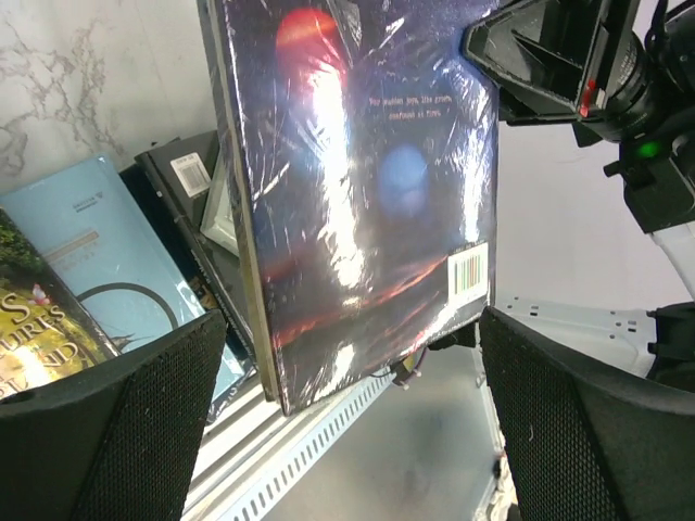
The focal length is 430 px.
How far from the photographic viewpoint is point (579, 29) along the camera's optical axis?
23.1 centimetres

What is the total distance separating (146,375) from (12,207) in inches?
10.00

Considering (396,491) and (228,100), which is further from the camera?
(396,491)

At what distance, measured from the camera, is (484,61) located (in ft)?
0.68

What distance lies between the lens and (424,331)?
0.21m

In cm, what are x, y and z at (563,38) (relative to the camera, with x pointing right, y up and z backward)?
(11.7, 12.5, -23.5)

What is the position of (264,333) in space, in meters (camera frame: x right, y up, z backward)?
(-0.035, -0.028, -0.165)

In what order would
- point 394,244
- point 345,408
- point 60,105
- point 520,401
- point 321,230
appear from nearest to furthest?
point 520,401, point 321,230, point 394,244, point 60,105, point 345,408

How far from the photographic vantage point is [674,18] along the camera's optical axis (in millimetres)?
270

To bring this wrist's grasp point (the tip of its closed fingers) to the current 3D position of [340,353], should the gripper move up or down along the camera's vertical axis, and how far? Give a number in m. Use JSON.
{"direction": "down", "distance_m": 0.021}

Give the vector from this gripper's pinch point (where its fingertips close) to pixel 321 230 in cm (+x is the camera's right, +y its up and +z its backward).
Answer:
(-1.1, 3.1, -2.0)

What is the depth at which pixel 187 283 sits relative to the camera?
0.35m

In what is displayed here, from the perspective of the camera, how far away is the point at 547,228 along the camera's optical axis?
2.571 feet

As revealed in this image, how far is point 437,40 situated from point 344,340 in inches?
5.57

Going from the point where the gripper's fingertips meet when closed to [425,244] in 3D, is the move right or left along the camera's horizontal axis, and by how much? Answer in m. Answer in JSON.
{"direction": "right", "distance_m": 0.036}

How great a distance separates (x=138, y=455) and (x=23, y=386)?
24.1 centimetres

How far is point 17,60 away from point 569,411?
40.3 centimetres

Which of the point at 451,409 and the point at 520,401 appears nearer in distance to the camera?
the point at 520,401

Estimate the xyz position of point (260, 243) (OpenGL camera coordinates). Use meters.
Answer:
(-0.034, 0.007, -0.154)

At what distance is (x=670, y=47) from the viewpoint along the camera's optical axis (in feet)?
0.88

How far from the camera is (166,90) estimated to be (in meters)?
0.40

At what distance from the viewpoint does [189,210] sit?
34.6 centimetres

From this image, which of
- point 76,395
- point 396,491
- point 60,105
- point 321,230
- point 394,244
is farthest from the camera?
point 396,491

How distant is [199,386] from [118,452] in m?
0.04

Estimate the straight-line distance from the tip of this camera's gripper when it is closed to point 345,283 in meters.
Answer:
0.03

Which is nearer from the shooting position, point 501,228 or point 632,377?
point 632,377
